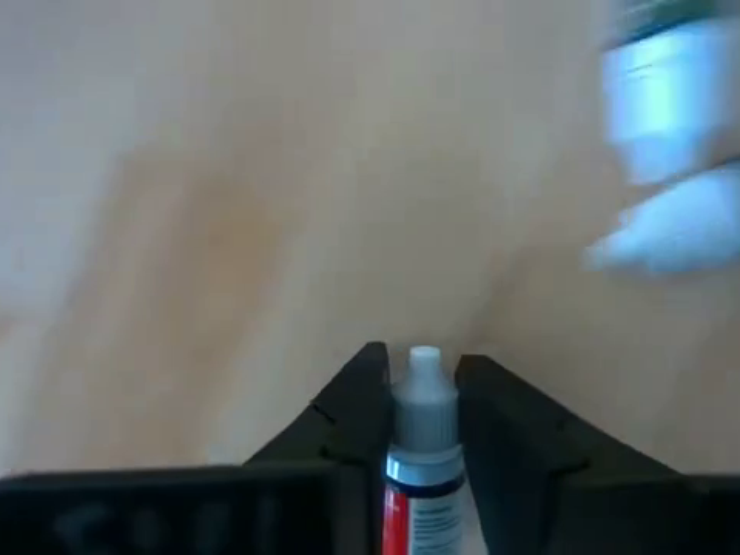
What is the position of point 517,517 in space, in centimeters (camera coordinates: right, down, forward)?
(2.1, 3.4, 6.9)

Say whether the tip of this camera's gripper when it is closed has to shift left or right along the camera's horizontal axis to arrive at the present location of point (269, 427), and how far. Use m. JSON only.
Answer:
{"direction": "left", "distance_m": 0.038}

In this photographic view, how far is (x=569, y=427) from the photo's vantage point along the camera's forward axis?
0.07m

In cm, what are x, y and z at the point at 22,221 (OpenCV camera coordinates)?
(-8.3, -1.3, 12.1)

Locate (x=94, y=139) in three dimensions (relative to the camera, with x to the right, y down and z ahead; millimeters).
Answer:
(-64, -32, 117)

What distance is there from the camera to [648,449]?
0.384 feet

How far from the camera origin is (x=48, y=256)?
0.399ft

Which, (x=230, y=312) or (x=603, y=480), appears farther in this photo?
(x=230, y=312)

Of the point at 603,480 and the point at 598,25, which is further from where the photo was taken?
the point at 598,25

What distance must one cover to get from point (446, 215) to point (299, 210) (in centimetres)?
3.4

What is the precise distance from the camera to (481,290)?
11.6 cm

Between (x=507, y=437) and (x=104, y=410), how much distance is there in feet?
0.34

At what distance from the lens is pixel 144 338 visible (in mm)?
123

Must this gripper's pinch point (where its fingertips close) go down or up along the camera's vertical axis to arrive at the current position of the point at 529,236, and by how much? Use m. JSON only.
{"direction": "up", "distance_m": 0.030}

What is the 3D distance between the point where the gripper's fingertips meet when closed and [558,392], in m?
0.03

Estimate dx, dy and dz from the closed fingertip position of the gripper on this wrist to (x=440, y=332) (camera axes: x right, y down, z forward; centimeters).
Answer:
(0.3, -0.7, 0.8)

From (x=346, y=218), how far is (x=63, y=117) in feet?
0.23

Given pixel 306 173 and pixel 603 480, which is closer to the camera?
pixel 603 480

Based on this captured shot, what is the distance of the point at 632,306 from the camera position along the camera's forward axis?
11.4 centimetres

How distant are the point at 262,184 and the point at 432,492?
76mm

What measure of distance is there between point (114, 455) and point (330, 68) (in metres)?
0.11

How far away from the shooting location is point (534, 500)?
63 millimetres

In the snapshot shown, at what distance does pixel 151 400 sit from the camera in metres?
0.12

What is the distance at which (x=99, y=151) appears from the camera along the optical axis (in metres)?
0.12

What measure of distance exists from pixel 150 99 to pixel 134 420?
3.05 inches
